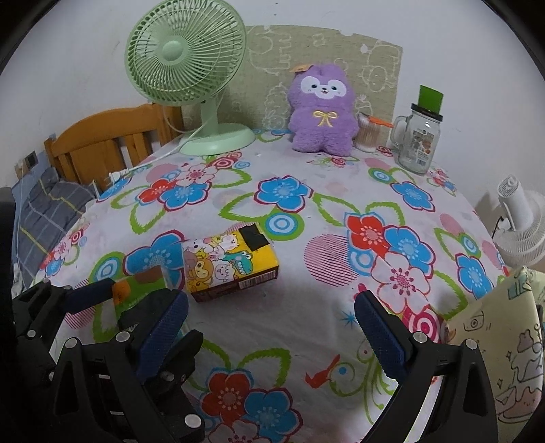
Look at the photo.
- more distant: the point at (265,60) or the point at (313,404): The point at (265,60)
- the point at (431,134) vs the point at (252,362) farther: The point at (431,134)
- distance from camera to the point at (259,373): 12.2cm
